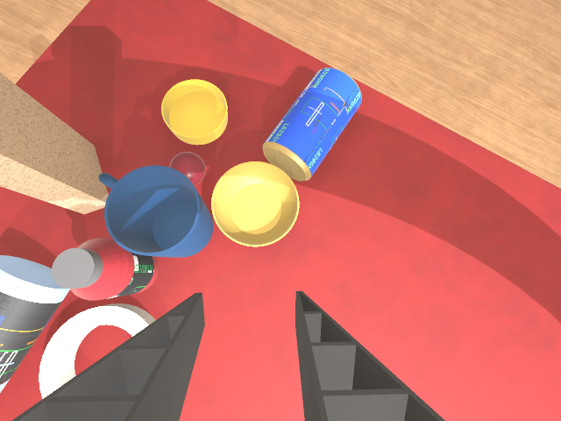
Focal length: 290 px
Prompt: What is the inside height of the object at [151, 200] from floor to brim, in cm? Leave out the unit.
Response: 9.6

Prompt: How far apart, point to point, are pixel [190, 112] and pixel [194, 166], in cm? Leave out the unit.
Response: 9.2

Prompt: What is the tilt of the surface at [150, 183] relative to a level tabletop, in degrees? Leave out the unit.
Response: 88

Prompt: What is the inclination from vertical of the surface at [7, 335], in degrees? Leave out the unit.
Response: 40

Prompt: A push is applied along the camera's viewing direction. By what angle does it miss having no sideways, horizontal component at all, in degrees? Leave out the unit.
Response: 13

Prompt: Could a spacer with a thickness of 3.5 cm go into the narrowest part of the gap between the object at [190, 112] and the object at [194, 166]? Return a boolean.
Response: False

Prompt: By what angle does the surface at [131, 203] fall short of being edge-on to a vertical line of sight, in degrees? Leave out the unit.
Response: 2

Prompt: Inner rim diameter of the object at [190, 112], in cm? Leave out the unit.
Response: 7.4

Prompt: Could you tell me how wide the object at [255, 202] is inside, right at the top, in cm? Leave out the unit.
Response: 9.2

